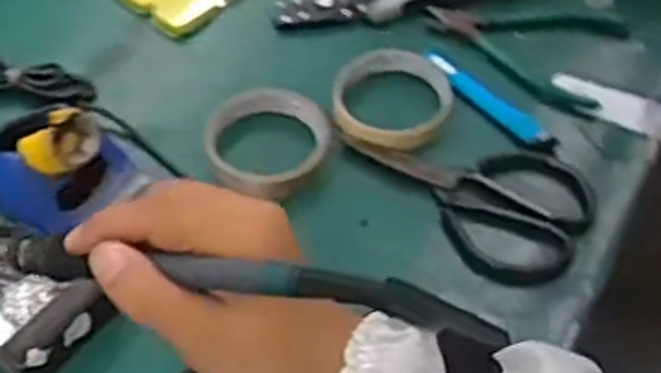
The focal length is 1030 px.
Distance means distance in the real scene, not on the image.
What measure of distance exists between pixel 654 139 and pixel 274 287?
411 mm

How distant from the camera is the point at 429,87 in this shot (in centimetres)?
74.8

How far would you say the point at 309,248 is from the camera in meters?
0.679

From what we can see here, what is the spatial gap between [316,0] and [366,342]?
0.402 meters

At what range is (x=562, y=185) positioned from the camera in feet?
2.319

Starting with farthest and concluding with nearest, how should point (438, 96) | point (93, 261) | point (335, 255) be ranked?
point (438, 96), point (335, 255), point (93, 261)

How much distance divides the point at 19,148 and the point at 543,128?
0.359 metres

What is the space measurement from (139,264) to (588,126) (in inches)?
16.57

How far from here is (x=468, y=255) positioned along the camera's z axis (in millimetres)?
676

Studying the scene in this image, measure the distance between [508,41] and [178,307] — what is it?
433 mm

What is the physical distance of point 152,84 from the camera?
76.1 centimetres

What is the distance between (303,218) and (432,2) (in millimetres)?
221

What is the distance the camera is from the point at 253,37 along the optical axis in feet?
2.573

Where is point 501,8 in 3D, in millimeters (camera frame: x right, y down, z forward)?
(130, -136, 790)

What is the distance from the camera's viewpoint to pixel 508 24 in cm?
78.4

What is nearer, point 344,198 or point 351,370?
point 351,370

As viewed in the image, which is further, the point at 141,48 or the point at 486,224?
the point at 141,48

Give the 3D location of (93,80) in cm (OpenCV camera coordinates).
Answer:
(-18.1, -8.1, 77.3)

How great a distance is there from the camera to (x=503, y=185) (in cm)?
70.0

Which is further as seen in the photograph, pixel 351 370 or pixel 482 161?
pixel 482 161

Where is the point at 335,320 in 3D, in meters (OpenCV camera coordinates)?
(0.002, 0.059, 0.459)

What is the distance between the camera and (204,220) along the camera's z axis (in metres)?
0.442

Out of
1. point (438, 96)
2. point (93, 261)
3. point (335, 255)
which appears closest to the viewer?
point (93, 261)
